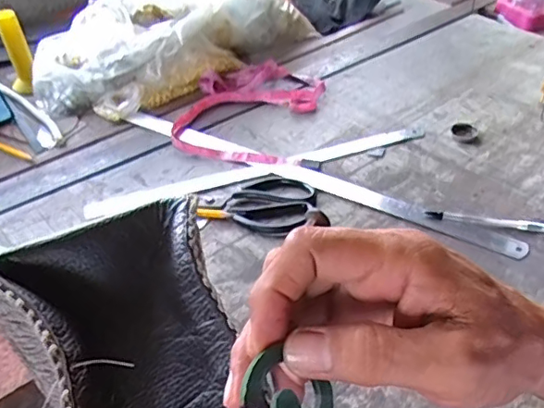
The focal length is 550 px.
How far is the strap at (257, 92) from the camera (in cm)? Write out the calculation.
Endpoints: (172, 141), (324, 84)
True size: about 24.8 cm
Size in the image = sqrt((324 - 172)^2 + (141 - 84)^2) = 162 px
Depth = focal length * true size / size in the image = 550 * 24.8 / 162 = 84.2 cm
